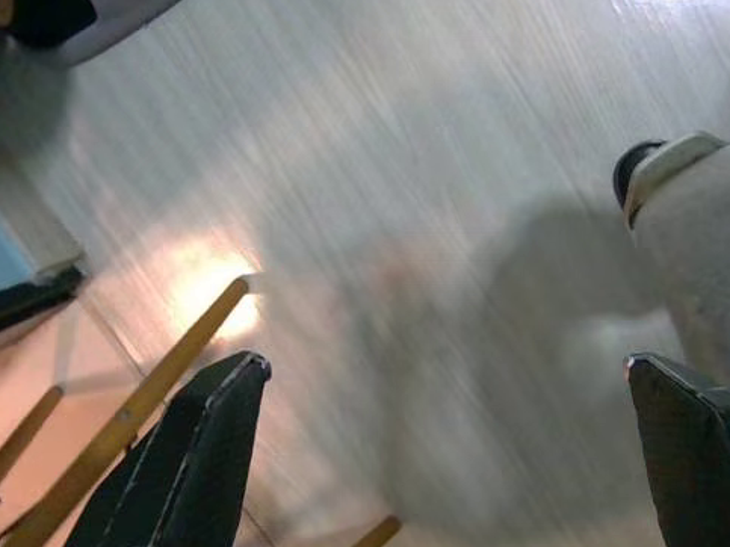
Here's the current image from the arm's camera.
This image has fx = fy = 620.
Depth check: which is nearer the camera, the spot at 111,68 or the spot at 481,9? The spot at 481,9.
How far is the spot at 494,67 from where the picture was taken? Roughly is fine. 59cm.
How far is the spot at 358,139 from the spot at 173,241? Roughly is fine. 26cm.
